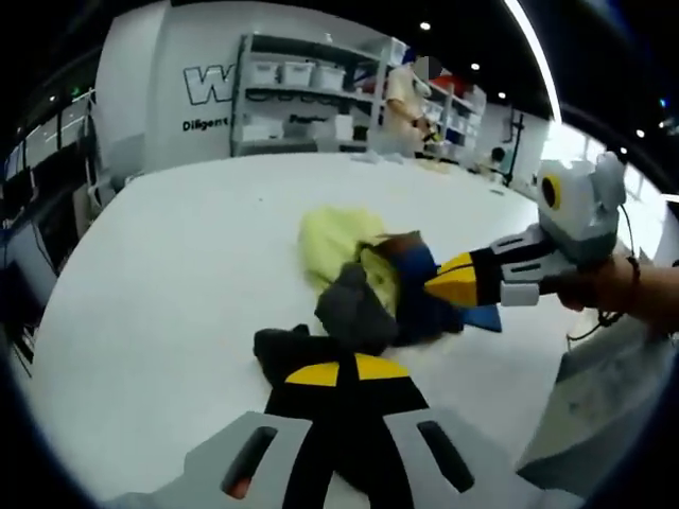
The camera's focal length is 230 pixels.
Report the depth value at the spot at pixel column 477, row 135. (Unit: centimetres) 376.5 cm
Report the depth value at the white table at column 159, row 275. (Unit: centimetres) 22.3 cm
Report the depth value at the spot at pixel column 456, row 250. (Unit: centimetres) 38.1 cm
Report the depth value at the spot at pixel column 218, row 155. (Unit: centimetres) 206.7 cm
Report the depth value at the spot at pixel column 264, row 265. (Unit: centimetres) 27.6 cm
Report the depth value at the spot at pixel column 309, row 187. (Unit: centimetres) 56.5 cm
